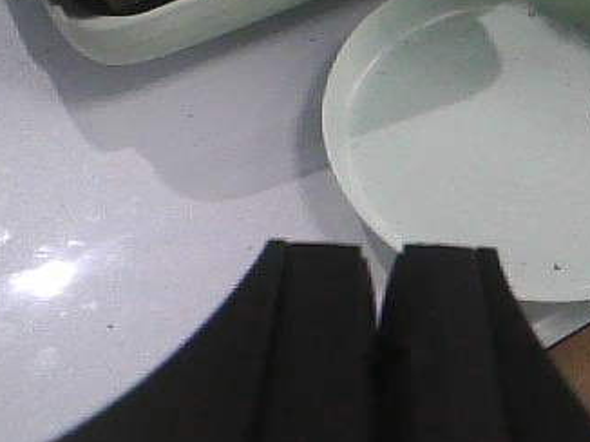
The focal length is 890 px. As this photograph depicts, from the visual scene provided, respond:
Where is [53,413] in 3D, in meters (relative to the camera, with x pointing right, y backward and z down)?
(-0.090, -0.359, 0.071)

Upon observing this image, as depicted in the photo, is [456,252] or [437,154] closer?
[456,252]

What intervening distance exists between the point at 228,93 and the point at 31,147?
0.09 meters

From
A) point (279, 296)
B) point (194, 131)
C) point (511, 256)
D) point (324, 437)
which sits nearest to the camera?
point (324, 437)

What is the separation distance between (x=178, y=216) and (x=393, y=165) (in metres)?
0.10

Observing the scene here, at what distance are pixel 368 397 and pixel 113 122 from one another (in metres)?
0.36

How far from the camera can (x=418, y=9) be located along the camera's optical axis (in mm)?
428

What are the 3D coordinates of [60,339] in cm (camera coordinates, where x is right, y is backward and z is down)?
(-9.2, -37.4, 4.6)

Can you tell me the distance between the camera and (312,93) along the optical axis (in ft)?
1.40

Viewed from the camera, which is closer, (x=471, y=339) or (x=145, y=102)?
(x=471, y=339)

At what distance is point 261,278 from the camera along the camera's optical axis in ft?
0.35

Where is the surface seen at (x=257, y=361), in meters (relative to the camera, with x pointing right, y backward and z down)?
(-0.003, -0.089, 0.013)

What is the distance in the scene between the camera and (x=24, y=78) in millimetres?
443

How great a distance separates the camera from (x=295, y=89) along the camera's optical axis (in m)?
0.43

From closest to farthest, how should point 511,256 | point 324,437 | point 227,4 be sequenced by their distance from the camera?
point 324,437 → point 511,256 → point 227,4

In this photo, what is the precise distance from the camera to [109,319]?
0.38 metres

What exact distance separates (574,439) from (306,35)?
38.2cm

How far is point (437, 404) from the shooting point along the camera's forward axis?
0.08 m

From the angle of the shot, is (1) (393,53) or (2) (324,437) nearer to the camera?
(2) (324,437)

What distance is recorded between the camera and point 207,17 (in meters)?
0.40

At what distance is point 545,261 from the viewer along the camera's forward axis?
1.196 ft

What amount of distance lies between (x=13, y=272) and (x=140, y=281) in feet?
0.17

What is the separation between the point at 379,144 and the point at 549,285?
98 mm
